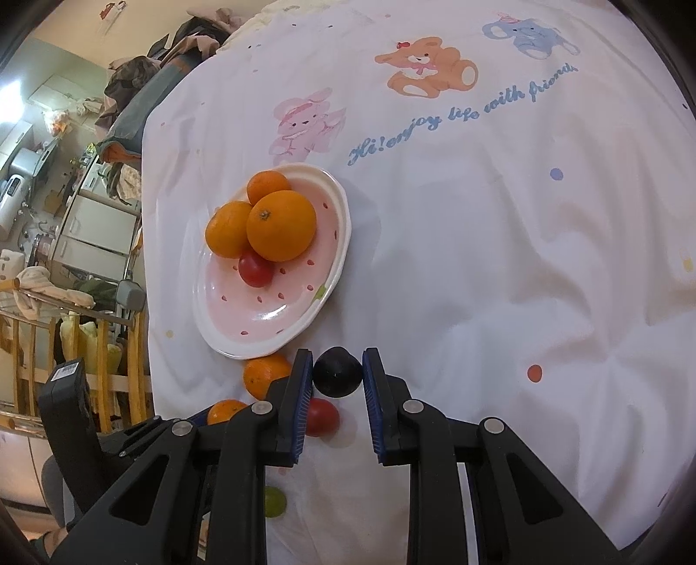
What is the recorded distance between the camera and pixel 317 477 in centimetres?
16.4

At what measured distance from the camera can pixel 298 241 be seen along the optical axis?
214 mm

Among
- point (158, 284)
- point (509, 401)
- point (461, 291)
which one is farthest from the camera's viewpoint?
point (158, 284)

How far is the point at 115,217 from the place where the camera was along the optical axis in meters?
1.870

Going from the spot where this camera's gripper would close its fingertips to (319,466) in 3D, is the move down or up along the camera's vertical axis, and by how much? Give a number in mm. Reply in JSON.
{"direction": "down", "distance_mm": 95}

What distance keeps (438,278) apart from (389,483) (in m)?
0.138

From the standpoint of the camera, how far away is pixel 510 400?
0.116m

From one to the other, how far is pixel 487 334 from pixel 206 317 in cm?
25.5

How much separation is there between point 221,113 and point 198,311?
1.288 ft

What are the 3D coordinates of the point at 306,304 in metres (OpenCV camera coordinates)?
(-0.025, 0.013, 0.217)

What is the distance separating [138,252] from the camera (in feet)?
6.280

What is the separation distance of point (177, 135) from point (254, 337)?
17.71 inches

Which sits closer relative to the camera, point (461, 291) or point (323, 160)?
point (461, 291)

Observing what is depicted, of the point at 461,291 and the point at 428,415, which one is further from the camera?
the point at 461,291

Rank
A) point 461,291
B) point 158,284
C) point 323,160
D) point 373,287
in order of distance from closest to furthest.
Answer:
point 461,291, point 373,287, point 323,160, point 158,284

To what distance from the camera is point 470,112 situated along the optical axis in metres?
0.177

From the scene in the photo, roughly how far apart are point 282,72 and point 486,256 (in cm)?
44.1

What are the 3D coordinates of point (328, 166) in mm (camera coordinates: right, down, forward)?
(-9, -120, 243)

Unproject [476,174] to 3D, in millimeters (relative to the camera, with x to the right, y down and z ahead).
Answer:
(102, -84, 164)

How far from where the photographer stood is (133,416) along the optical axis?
106.5cm

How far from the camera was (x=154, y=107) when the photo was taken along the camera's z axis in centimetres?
42.0

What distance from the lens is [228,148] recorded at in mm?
349

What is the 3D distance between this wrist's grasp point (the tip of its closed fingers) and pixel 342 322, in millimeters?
69

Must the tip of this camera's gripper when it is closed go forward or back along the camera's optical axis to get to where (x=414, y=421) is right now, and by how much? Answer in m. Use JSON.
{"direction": "back", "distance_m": 0.060}

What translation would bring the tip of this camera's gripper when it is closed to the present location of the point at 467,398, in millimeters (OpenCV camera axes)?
(75, 28, 6)

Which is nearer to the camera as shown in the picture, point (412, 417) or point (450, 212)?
point (412, 417)

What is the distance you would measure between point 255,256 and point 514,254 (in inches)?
8.24
